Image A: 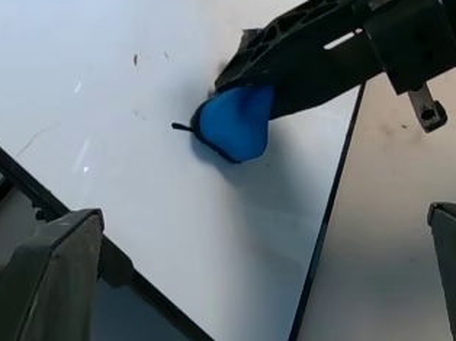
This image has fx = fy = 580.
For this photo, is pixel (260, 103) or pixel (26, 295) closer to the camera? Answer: pixel (26, 295)
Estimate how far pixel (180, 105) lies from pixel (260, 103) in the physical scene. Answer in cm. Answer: 3.8
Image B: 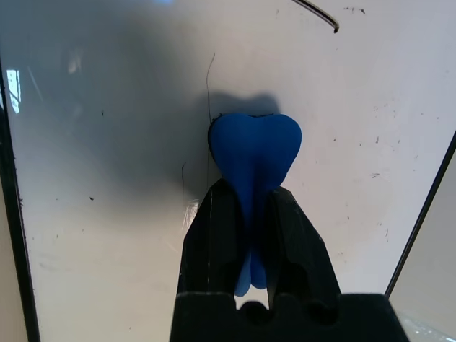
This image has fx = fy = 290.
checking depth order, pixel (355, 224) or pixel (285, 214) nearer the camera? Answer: pixel (285, 214)
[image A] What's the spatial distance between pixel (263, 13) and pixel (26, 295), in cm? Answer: 28.3
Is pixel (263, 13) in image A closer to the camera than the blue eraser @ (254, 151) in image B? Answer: no
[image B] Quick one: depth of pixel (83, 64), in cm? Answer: 9.7
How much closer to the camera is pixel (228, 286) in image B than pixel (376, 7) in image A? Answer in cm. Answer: 15.6
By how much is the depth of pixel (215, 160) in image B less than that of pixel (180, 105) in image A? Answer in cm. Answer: 14.9
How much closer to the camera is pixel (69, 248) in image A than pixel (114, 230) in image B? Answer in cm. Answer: 2.7
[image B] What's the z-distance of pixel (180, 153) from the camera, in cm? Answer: 12.1
